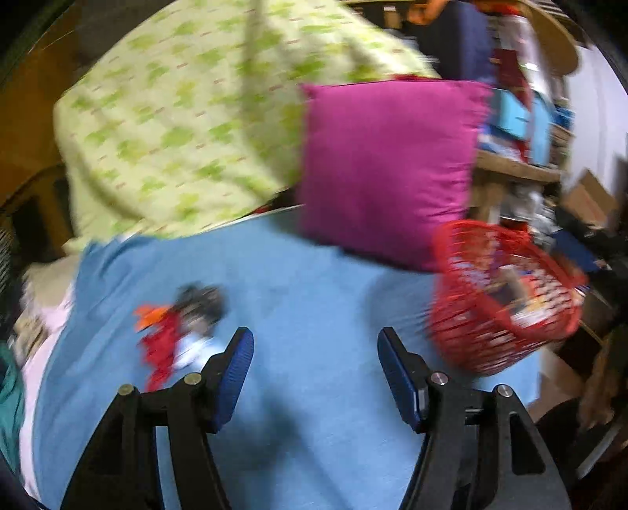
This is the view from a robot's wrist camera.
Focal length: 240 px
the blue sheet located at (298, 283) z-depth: 43.2 centimeters.
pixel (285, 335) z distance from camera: 33.7 centimeters.
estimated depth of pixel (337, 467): 18.5 centimeters.
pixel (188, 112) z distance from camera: 71.2 centimeters.
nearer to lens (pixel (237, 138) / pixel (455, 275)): Pixel (455, 275).
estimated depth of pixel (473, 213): 52.4 centimeters.
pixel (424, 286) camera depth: 40.9 centimeters.
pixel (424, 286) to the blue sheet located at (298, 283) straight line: 23.4 centimeters.
